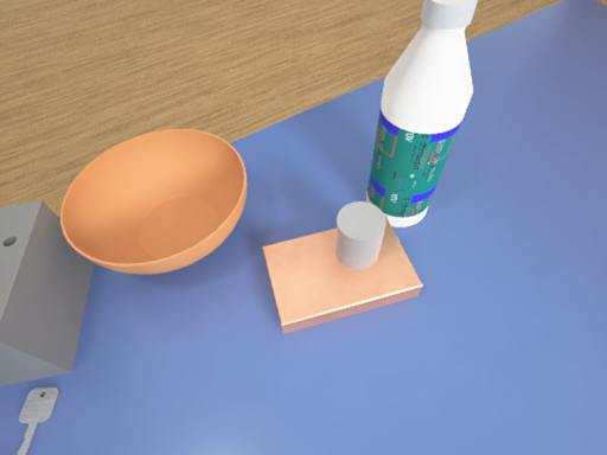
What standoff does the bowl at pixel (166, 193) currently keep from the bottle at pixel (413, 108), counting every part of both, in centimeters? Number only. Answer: 11.2
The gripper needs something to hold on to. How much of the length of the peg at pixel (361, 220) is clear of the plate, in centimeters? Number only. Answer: 4.4
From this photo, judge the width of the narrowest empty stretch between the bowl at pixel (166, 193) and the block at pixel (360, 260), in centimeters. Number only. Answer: 3.0
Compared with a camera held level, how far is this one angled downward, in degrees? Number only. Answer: 54
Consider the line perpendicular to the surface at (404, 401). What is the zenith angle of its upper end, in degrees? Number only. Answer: 0
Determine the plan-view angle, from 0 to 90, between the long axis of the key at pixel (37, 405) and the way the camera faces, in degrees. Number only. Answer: 2
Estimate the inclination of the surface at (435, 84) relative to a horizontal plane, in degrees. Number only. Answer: 65
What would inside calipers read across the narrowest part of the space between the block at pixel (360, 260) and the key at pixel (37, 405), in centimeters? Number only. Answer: 17.3
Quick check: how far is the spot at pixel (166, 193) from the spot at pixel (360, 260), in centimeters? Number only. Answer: 21.5
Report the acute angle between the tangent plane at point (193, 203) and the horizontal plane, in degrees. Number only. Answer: 2
